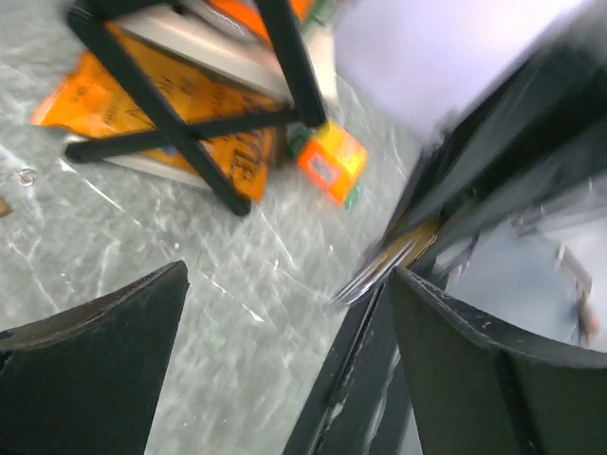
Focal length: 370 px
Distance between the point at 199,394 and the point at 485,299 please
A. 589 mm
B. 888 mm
A
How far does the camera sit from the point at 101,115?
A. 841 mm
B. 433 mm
B
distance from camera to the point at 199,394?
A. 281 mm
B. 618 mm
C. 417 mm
C
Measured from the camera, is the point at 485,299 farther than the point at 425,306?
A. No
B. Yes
B
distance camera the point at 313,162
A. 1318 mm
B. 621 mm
B
